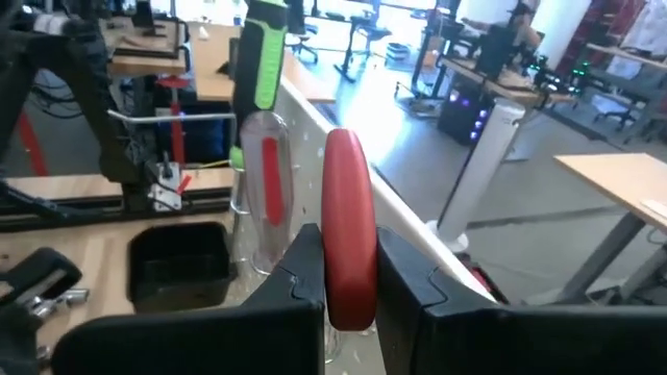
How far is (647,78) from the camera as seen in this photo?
3.690 metres

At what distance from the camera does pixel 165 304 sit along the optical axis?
358 millimetres

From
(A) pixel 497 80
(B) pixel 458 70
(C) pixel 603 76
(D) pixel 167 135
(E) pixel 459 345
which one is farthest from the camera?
(C) pixel 603 76

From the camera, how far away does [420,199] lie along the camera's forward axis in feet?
8.112

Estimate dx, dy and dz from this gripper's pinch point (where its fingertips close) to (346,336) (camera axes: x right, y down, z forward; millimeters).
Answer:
(-2, 65, 77)

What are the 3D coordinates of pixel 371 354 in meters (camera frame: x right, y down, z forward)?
(0.020, 0.083, 0.166)

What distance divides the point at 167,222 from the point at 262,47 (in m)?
0.627

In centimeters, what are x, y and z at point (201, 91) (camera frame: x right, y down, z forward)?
(-62.9, -45.5, 164.3)

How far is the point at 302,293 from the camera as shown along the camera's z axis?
0.064m

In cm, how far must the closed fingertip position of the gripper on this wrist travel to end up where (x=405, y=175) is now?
267.0

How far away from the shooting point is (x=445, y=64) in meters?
3.187

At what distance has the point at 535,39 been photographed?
9.254 feet

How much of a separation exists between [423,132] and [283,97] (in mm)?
3352

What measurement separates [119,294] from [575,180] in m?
3.671

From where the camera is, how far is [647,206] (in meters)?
1.296

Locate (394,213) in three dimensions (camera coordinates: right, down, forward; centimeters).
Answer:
(3.1, 1.4, 16.5)

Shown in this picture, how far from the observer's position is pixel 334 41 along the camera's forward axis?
405.0 cm

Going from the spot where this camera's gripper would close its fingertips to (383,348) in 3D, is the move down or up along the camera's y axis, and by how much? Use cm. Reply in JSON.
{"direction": "down", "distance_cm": 2.5}

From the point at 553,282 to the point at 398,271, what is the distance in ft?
7.749

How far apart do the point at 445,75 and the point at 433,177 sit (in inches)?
57.74

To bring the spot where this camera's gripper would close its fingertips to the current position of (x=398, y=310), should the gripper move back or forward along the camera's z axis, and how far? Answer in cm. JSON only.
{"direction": "back", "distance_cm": 3.4}

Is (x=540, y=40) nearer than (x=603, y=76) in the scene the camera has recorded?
Yes

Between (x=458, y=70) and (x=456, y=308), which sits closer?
(x=456, y=308)

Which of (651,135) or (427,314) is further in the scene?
(651,135)

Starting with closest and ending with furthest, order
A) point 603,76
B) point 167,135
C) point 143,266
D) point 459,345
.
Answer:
point 459,345 → point 143,266 → point 167,135 → point 603,76

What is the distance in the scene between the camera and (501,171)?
9.961ft

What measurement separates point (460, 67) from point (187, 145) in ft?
7.842
